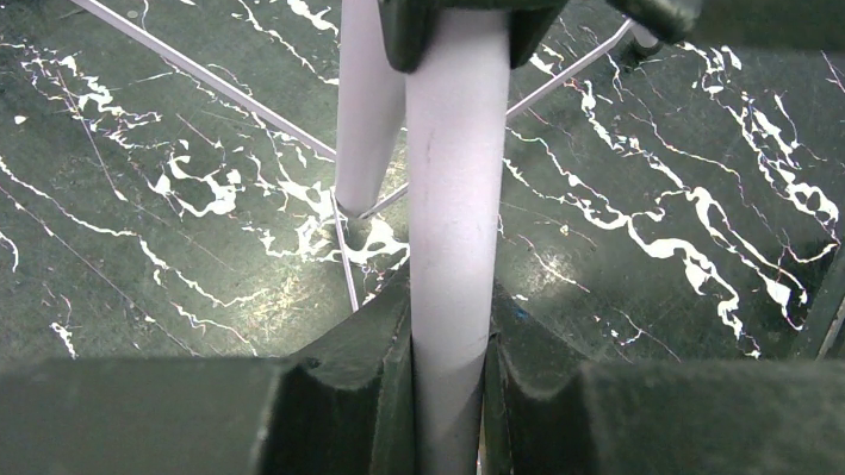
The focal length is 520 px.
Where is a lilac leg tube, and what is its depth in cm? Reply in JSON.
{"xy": [457, 87], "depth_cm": 5.9}
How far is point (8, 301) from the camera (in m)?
0.230
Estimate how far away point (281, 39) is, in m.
0.294
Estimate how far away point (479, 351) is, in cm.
8.5
